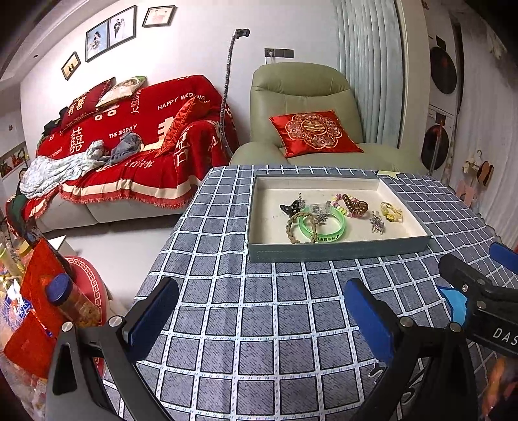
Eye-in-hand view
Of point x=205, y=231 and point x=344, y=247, point x=344, y=247 is higher.
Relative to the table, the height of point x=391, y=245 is 2.3 centimetres.
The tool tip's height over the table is 9.7 centimetres.
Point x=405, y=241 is 2.8 centimetres above the table.
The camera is 20.3 centimetres above the table.
